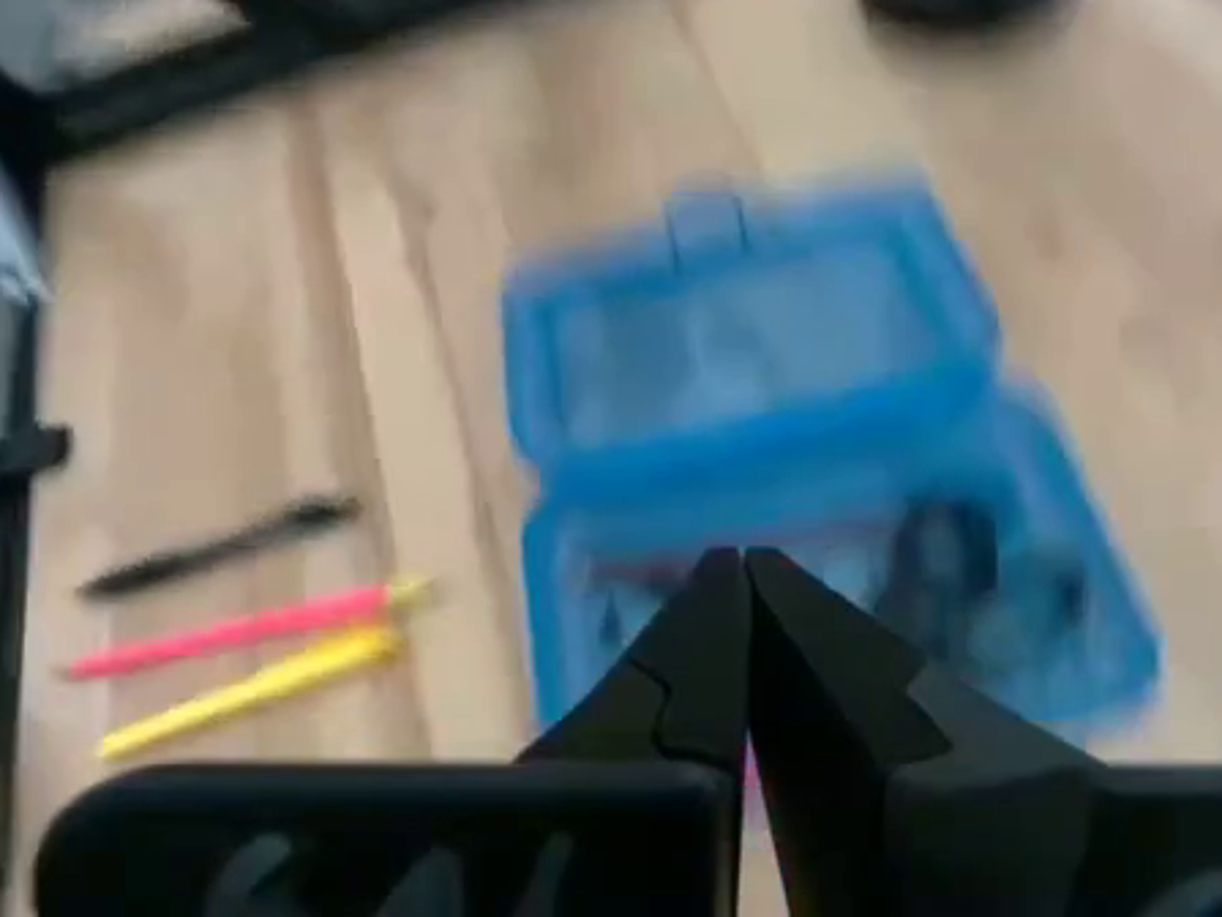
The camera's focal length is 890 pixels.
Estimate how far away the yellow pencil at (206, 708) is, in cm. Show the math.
Actual size ≈ 13.6 cm
Edges: (98, 753), (396, 631)
Size in pixels = √((396 − 98)² + (753 − 631)²) = 322 px
Depth = focal length × actual size / size in pixels = 890 × 13.6 / 322 = 37.6 cm
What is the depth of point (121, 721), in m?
0.38
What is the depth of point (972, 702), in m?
0.07
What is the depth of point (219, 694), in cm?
37.6
